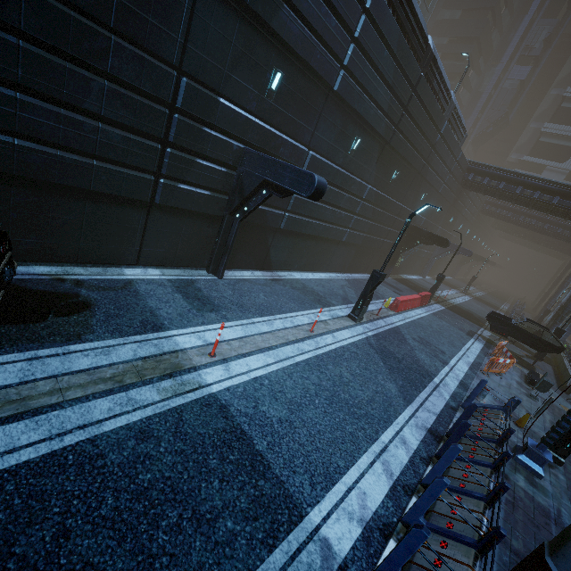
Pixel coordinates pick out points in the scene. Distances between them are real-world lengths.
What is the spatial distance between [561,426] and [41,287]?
13.8m

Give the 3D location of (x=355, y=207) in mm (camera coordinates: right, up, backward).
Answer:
(4189, 4670, -17078)

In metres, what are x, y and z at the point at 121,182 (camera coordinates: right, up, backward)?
(-4.61, 2.90, -8.04)

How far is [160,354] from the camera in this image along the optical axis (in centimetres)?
654

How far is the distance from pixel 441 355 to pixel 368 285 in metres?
4.96

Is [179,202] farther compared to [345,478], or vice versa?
[179,202]

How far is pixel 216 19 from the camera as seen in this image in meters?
7.80

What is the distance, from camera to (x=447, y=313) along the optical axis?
21.8 meters

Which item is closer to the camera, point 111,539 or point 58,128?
point 111,539

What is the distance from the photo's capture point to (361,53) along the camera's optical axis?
1180 centimetres

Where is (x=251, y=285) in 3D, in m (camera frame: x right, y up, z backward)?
(-1.46, -0.02, -12.09)

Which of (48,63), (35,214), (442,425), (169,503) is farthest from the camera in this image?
(442,425)

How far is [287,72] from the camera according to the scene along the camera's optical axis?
10.0 m

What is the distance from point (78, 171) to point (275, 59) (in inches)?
279

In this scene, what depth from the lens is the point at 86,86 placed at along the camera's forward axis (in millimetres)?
6578

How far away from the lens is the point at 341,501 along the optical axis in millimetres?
4980

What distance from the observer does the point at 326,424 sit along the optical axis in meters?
6.52

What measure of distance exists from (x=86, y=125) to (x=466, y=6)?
66.6m

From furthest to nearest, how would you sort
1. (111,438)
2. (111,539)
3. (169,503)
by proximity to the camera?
(111,438) > (169,503) > (111,539)

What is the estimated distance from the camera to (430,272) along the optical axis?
38.7 meters

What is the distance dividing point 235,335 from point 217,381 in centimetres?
206

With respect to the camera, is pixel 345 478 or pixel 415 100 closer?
pixel 345 478

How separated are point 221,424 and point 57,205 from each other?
7.02 m
